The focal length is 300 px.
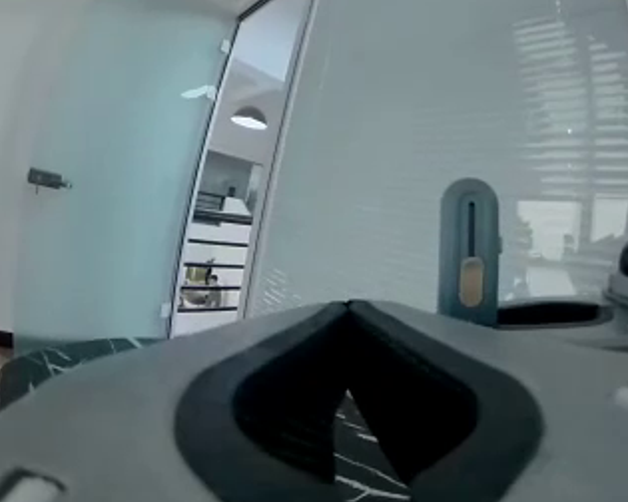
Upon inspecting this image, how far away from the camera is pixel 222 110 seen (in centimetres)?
217.4

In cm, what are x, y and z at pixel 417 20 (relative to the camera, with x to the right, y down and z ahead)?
(29.4, -65.0, 65.6)

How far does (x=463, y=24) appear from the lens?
0.557 metres

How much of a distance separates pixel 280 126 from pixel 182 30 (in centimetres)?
126.5

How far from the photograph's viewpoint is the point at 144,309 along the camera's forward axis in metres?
1.897

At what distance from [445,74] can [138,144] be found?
1.737 metres

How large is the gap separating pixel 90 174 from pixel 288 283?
4.435 feet

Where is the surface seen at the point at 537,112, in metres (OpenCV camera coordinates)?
(0.455, -0.257, 0.464)

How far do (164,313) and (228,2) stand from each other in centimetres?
224.5

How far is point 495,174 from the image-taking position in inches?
21.45

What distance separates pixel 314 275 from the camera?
946 mm

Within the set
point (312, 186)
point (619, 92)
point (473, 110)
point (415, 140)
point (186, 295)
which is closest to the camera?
point (619, 92)

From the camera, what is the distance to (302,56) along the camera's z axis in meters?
1.060

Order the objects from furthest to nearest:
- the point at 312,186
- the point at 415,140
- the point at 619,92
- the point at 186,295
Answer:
the point at 186,295
the point at 312,186
the point at 415,140
the point at 619,92

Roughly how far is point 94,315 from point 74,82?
133.4cm

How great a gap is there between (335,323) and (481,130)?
25.25 inches

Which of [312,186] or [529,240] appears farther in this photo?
[312,186]

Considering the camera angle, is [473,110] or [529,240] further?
[473,110]

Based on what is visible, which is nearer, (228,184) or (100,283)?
(100,283)

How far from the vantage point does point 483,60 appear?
53.4 cm

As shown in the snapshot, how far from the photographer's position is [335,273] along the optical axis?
2.884ft

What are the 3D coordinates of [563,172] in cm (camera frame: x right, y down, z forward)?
(46.9, -12.1, 44.4)

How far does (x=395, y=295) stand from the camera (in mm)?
733
